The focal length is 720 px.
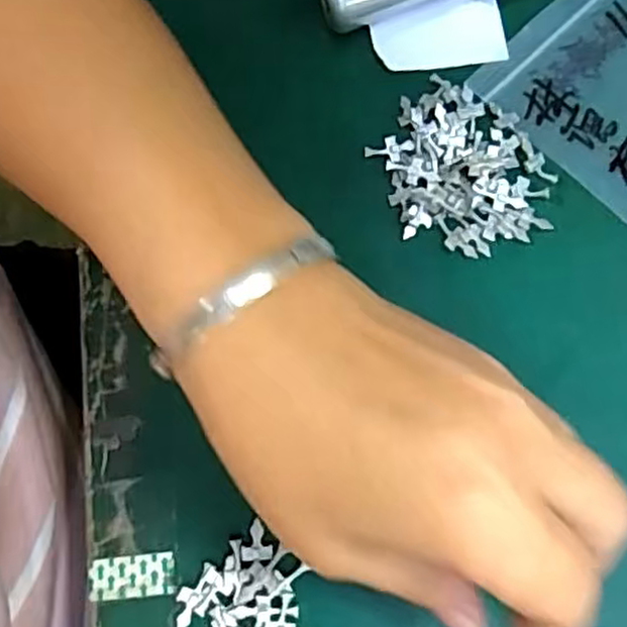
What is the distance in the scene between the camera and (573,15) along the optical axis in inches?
10.93

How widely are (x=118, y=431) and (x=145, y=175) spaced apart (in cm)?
10.7

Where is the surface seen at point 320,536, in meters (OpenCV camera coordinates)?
(0.002, 0.052, 0.173)

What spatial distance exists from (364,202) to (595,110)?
0.096 meters

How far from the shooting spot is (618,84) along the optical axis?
26.9cm

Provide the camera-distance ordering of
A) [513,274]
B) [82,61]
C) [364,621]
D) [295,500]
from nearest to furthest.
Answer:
[295,500] → [82,61] → [364,621] → [513,274]

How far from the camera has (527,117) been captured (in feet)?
0.889

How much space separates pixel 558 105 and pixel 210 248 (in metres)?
0.165

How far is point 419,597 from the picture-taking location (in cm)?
19.6

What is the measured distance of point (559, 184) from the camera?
263 mm

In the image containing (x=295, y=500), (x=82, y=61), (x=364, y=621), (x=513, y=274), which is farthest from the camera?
(x=513, y=274)

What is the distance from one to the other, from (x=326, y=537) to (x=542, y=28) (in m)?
0.216

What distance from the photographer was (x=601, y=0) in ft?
0.913

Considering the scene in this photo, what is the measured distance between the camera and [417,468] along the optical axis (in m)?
0.160

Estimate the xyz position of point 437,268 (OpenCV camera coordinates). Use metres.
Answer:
(0.046, -0.017, 0.260)

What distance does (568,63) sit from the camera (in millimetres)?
274

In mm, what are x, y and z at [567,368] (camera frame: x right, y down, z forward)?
(89, 18, 247)

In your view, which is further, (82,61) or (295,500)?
(82,61)

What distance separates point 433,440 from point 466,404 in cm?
1.4

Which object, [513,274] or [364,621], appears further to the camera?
[513,274]

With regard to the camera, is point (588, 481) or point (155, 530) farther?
point (155, 530)

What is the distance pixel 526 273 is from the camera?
0.841 feet
